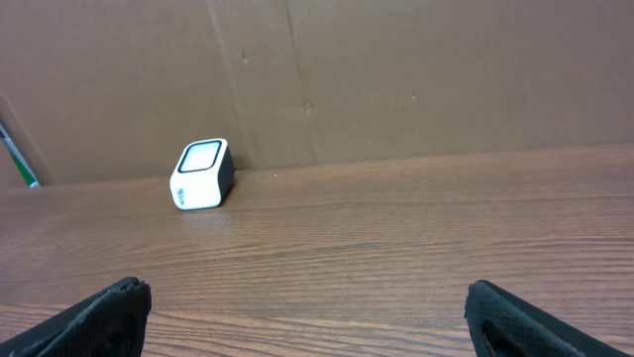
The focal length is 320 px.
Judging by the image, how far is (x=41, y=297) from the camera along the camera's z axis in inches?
16.51

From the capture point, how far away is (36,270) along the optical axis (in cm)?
48.5

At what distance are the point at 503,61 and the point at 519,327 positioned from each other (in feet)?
1.81

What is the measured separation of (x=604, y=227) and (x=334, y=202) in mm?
331

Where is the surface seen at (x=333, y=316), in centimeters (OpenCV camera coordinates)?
(1.9, 13.7, 31.4)

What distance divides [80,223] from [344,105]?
1.799 feet

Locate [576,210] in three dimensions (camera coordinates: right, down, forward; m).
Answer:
(0.321, 0.041, 0.390)

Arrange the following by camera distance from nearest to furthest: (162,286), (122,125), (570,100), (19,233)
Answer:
(162,286) < (570,100) < (19,233) < (122,125)

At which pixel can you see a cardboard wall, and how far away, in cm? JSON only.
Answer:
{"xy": [396, 69], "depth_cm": 54.9}

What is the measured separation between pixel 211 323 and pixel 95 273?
0.770ft

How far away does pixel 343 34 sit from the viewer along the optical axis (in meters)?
0.54

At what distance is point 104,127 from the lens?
751 millimetres

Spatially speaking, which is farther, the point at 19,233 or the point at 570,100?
the point at 19,233

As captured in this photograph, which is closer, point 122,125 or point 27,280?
point 27,280

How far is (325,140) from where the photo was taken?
63.8cm

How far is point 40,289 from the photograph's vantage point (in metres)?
0.44

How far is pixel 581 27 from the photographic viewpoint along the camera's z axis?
1.530 feet

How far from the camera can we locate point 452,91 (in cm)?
54.5

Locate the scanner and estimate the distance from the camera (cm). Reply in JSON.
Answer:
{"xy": [203, 173], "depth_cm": 55.3}
